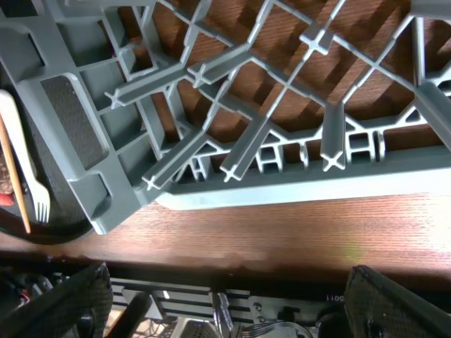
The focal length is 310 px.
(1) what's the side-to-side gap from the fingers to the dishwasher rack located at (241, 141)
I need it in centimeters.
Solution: Right: 0.7 cm
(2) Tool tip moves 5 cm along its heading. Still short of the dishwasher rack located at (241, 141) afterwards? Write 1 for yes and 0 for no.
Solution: 1
